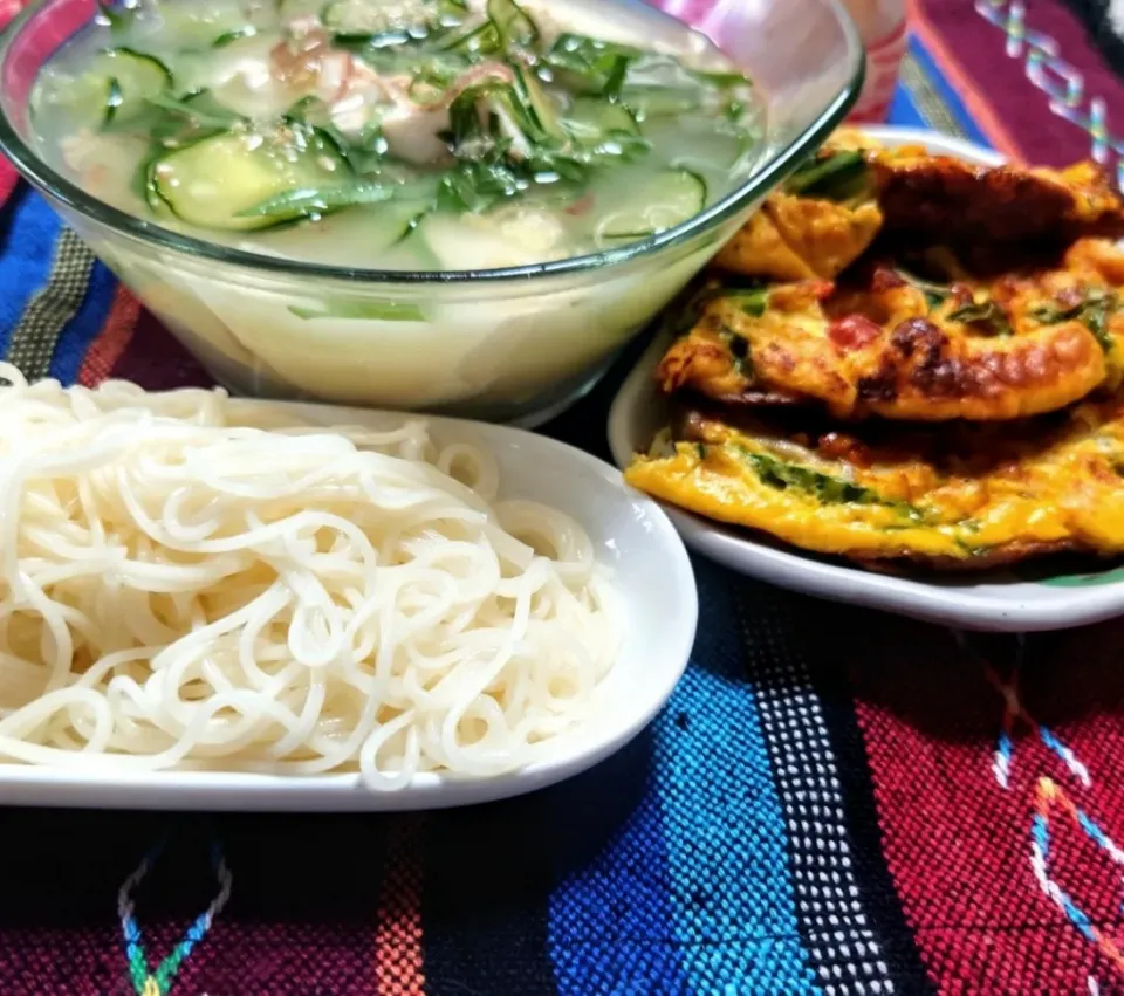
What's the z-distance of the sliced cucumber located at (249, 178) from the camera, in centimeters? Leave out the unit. 42.2
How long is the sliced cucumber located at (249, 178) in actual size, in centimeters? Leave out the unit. 5.0
